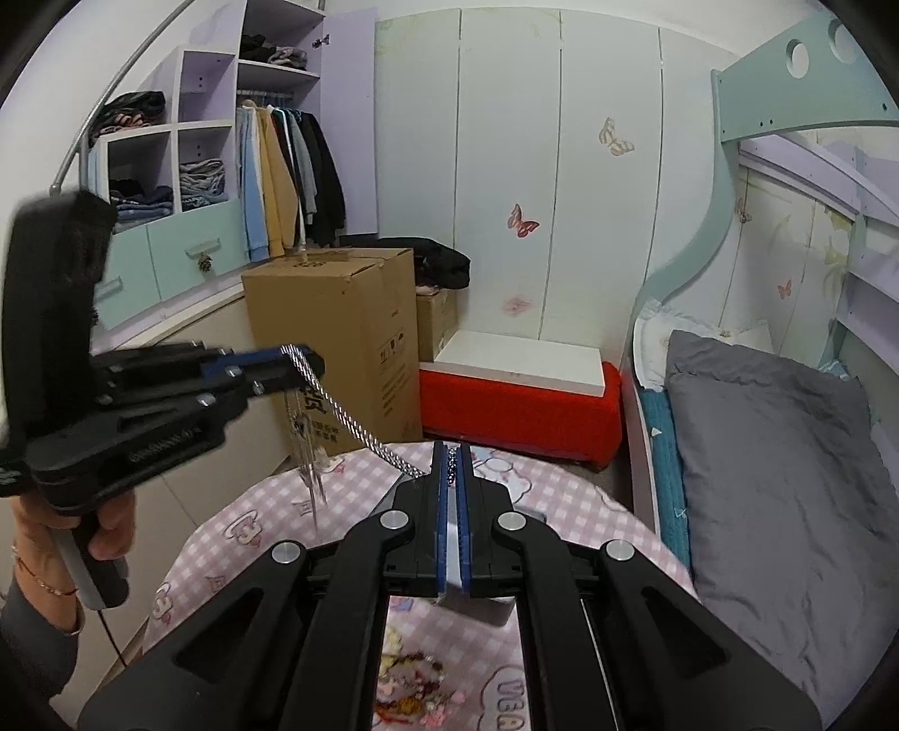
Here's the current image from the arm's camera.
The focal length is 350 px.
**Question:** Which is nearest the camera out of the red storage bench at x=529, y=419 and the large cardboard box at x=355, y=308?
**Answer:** The large cardboard box.

